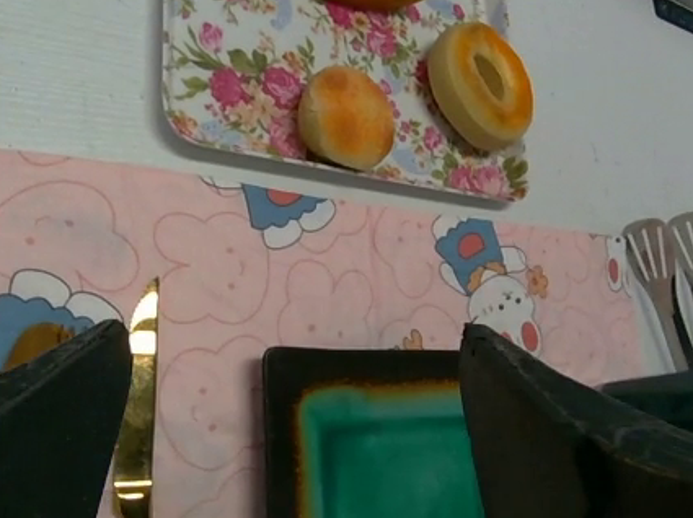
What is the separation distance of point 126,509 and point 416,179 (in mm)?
286

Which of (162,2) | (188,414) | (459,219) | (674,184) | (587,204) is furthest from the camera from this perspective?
(674,184)

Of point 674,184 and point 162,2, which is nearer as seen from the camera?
point 162,2

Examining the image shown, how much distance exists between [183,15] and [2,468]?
0.351 m

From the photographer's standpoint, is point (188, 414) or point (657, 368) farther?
point (657, 368)

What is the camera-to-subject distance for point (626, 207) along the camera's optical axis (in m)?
0.612

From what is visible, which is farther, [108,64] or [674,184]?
[674,184]

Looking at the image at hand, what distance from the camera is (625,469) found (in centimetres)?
7.0

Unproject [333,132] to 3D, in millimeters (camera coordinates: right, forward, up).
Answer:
(-8, 391, 77)

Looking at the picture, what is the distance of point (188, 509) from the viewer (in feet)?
1.055

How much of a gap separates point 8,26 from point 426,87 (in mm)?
287

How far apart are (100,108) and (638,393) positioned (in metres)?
0.395

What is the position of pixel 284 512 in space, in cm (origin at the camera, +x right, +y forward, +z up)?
(-3.2, 33.1, -13.2)

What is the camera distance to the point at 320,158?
41.7 centimetres

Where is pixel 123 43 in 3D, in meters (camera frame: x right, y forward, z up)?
(-0.128, 0.360, 0.124)

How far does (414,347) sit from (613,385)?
0.174 meters

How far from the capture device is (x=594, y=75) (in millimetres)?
633

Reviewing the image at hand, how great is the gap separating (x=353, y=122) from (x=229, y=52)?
0.090 meters

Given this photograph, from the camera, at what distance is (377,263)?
427mm

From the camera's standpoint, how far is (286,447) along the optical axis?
1.115 ft

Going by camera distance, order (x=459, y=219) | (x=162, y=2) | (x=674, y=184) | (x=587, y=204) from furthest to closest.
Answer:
(x=674, y=184)
(x=587, y=204)
(x=459, y=219)
(x=162, y=2)

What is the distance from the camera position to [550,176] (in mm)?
557

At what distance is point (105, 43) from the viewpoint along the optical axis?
354 millimetres
